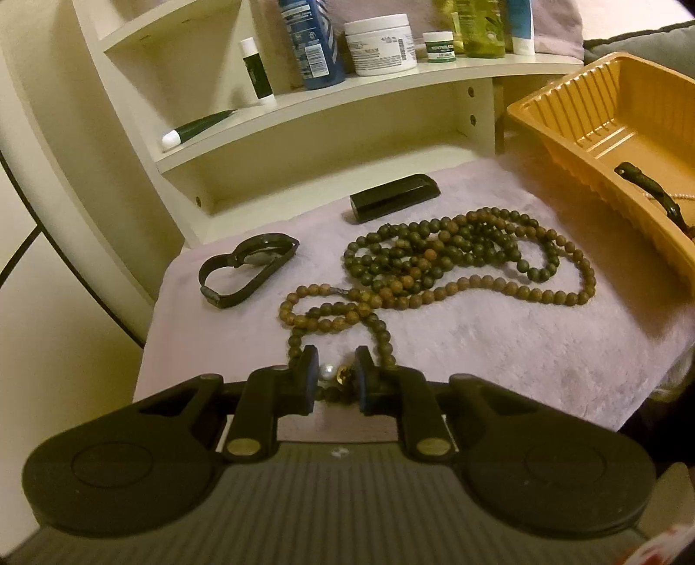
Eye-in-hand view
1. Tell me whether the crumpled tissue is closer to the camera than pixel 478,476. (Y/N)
I can't find the crumpled tissue in this picture.
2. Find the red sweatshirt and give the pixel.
I don't see any red sweatshirt in this image.
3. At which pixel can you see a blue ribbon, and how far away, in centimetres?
There isn't a blue ribbon in this view.
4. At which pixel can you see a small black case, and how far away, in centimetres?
393,198, 24cm
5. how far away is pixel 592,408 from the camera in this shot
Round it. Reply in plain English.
Approximately 11cm.
